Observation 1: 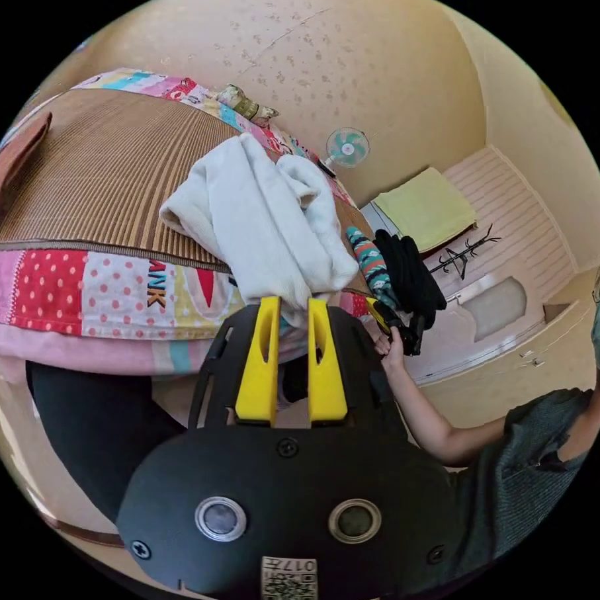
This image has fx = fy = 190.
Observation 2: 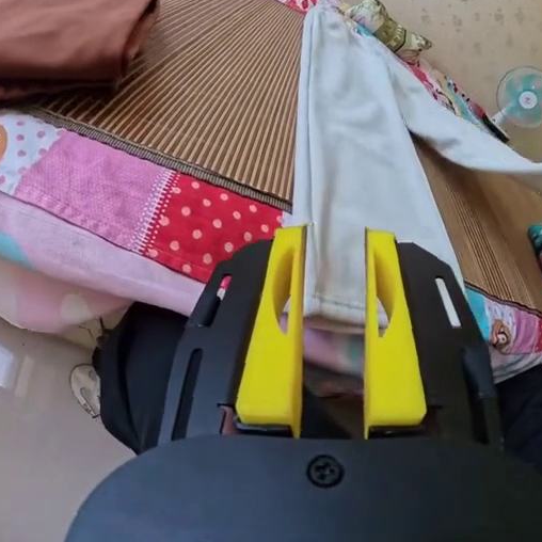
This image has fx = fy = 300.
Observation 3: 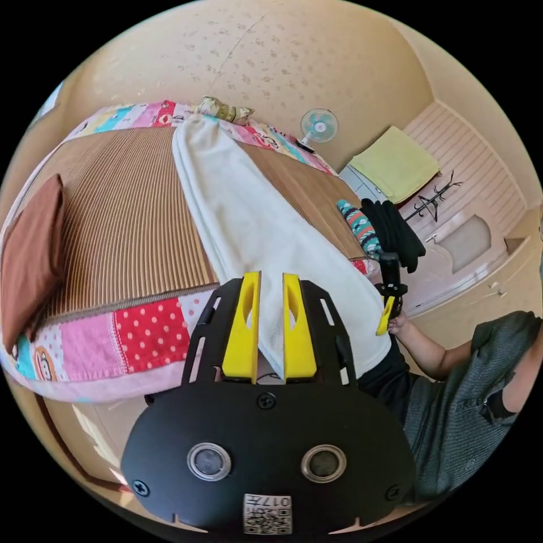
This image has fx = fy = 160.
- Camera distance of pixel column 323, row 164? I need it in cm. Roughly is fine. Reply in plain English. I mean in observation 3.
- It's 133 centimeters away.
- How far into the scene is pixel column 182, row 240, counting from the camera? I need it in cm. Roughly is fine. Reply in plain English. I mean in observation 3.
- The camera is 32 centimeters from pixel column 182, row 240.
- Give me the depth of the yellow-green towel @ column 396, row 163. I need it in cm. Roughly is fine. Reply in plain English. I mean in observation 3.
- The depth is 152 centimeters.
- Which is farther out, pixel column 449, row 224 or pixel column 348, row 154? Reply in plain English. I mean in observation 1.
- I think pixel column 449, row 224.
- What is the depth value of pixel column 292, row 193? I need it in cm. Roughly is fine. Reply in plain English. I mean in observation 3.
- The depth is 68 centimeters.
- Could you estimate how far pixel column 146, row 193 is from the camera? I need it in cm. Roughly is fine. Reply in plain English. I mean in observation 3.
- About 31 centimeters.
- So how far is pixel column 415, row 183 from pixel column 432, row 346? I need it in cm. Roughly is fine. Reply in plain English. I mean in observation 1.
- Just about 228 centimeters.
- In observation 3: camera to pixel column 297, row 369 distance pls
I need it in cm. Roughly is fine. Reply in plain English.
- About 6 centimeters from the camera.
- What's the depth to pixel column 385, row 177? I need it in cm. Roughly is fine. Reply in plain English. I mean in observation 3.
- Roughly 166 centimeters.
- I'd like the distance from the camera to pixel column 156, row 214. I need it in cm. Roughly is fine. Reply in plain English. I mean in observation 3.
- About 30 centimeters from the camera.
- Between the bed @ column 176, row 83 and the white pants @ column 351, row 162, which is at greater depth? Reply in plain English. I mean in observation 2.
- Probably the white pants.
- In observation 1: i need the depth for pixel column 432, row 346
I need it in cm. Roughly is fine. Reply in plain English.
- Estimated at 222 centimeters.
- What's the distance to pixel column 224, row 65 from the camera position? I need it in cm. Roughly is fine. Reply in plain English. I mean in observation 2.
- About 45 centimeters.
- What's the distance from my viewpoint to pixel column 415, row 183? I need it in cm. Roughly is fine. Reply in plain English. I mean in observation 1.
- Estimated at 201 centimeters.
